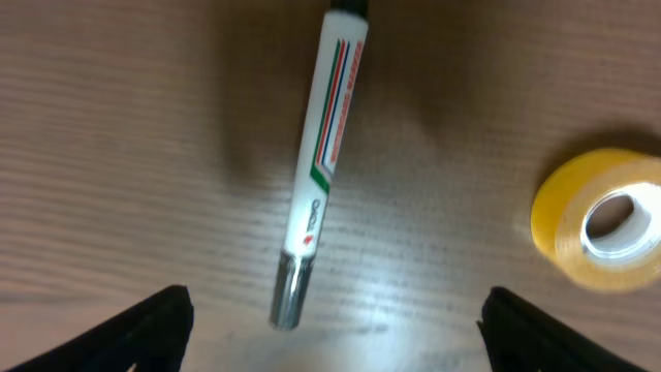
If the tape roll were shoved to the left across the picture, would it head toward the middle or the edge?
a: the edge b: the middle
b
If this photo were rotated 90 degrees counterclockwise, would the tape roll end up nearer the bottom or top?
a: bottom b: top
b
